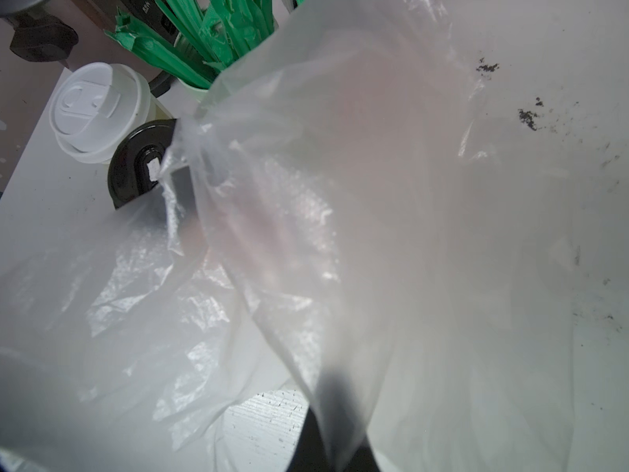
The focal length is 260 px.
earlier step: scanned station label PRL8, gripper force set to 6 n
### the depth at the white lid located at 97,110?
22.3 centimetres

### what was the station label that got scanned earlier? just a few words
it was PRL8

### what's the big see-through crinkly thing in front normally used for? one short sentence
it's used for holding or carrying things.

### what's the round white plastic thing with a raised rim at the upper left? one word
lid

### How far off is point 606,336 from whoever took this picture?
25.0 centimetres

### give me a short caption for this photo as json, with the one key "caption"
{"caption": "a crinkly clear plastic bag over a white tabletop with dark smudges"}

